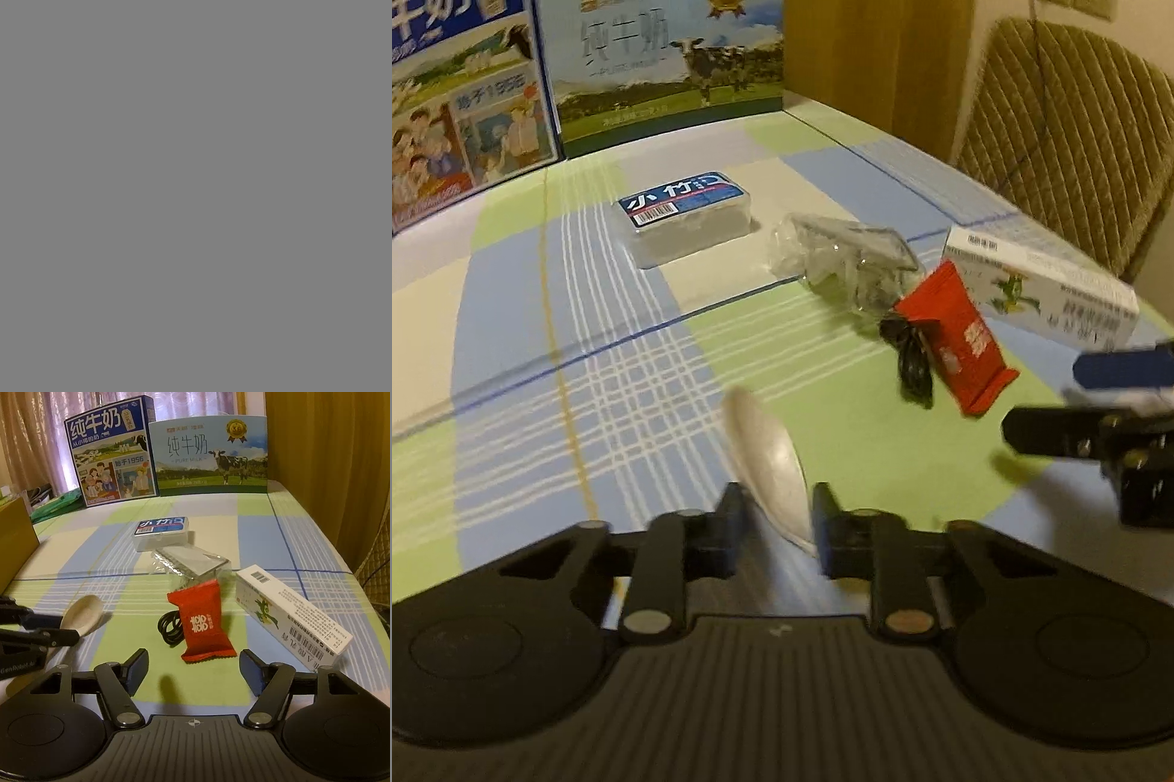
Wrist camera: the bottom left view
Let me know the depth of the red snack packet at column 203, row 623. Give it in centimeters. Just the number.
18.9
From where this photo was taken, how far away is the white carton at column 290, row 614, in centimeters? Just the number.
17.1
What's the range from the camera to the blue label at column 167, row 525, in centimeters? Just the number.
33.3
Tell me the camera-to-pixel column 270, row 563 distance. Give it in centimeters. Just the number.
28.9
